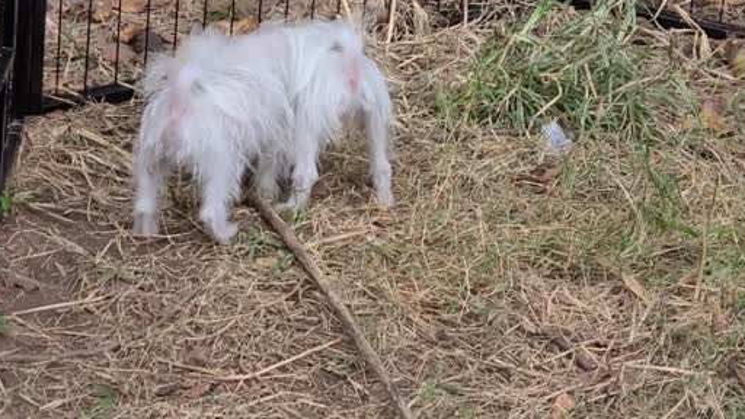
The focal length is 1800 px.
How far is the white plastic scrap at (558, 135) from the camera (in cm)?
524.6
